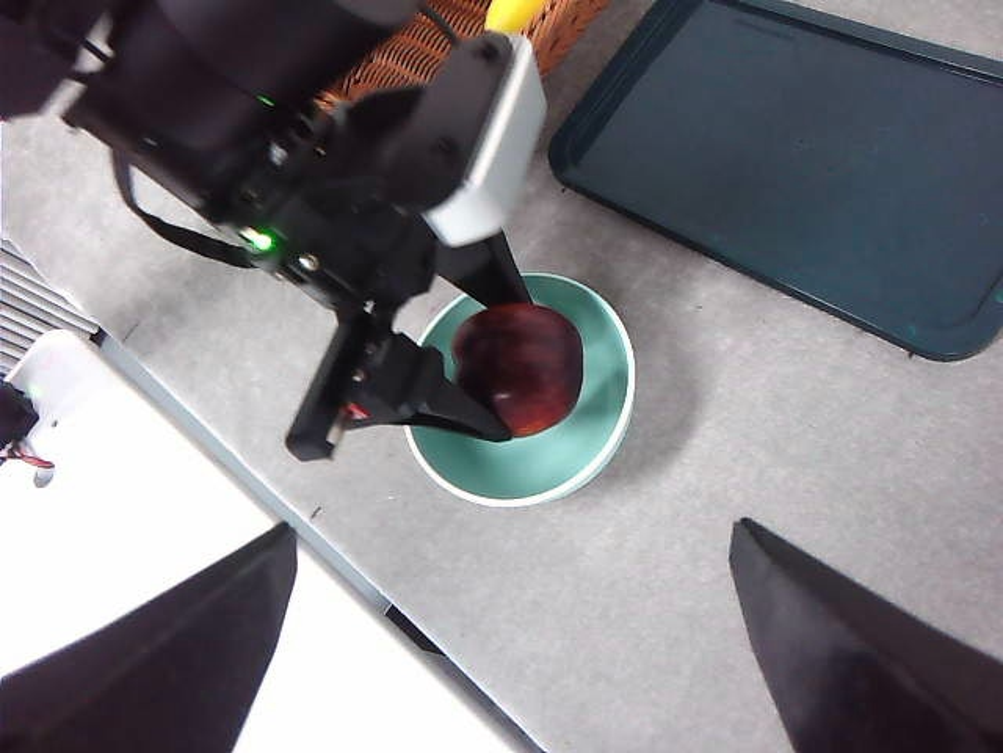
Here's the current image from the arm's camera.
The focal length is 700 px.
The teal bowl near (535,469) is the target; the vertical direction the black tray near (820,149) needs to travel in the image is down.
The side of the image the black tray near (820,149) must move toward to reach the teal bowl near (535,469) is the left.
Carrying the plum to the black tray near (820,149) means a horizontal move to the right in the frame.
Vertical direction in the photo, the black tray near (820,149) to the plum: down.
